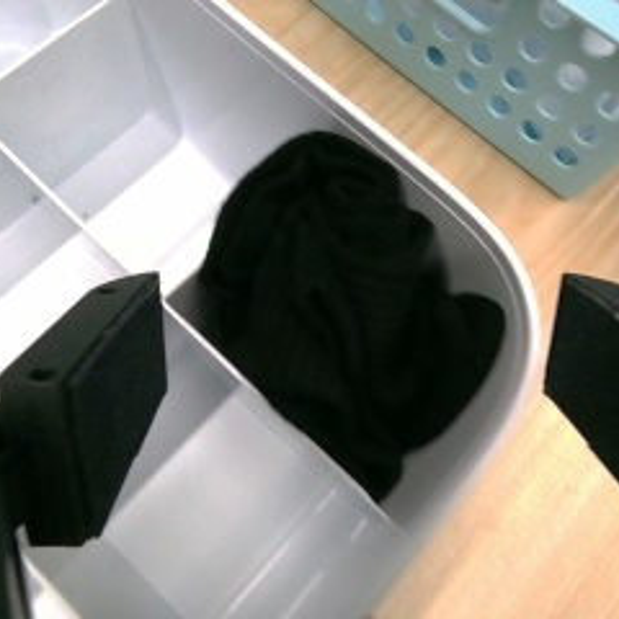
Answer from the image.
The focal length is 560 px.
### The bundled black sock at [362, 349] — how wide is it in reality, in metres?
0.076 metres

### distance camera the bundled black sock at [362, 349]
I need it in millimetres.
133 millimetres

